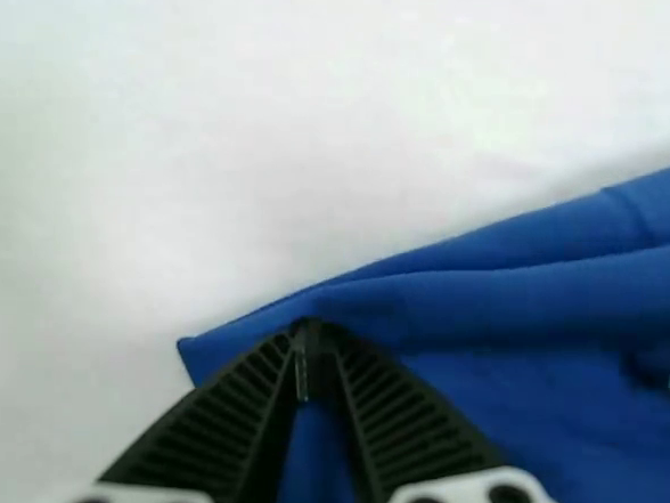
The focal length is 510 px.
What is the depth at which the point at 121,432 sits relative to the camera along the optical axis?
14.2 cm

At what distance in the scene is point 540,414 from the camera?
0.441 ft

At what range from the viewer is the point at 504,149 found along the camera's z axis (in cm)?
12.8

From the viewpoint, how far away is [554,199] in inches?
5.04

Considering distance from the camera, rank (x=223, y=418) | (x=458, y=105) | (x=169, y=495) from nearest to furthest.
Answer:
(x=169, y=495) → (x=223, y=418) → (x=458, y=105)

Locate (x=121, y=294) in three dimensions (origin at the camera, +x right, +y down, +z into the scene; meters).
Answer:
(-0.057, 0.012, 0.139)

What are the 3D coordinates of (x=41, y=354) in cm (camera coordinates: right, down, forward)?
(-8.0, 2.8, 14.3)

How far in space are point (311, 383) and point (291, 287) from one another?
0.027 metres

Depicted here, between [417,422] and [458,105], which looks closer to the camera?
[417,422]

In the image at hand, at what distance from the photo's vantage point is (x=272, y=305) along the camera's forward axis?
5.28 inches

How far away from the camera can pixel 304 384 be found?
0.118 meters

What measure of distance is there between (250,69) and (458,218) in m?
0.065

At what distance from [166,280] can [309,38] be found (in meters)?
0.072

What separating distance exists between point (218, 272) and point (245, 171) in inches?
1.08

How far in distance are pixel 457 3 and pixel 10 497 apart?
17.7cm

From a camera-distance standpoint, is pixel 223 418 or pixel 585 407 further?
pixel 585 407

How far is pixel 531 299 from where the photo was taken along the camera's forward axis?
12.5 centimetres

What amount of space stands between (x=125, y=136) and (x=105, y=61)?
19mm

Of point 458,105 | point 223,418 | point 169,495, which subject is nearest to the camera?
point 169,495

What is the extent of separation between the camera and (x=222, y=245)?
136 mm

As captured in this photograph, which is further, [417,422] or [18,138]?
[18,138]

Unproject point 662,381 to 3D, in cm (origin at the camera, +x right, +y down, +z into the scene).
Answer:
(8.3, 3.3, 12.9)

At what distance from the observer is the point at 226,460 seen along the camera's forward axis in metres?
0.085
